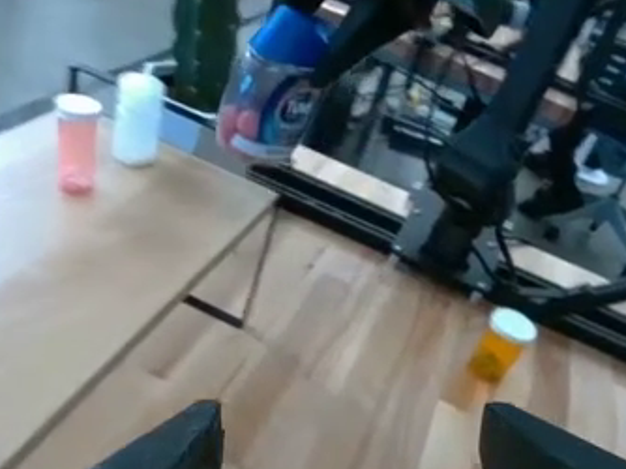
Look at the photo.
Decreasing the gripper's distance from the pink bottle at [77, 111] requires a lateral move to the left.
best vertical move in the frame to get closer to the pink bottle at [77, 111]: up
